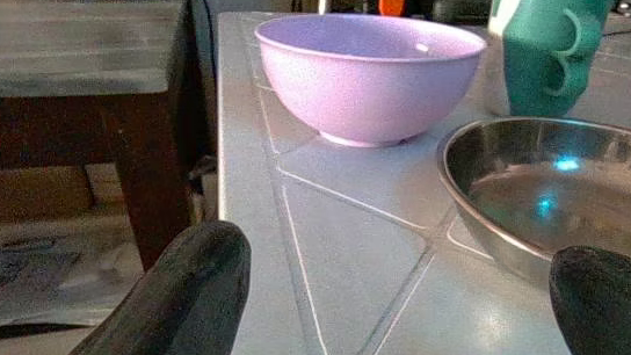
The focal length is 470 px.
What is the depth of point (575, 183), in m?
0.266
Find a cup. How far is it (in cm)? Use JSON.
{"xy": [546, 22], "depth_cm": 30.2}
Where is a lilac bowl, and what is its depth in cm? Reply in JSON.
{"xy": [369, 80], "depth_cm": 23.9}
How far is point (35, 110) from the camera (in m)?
0.398
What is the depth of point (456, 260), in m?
0.210
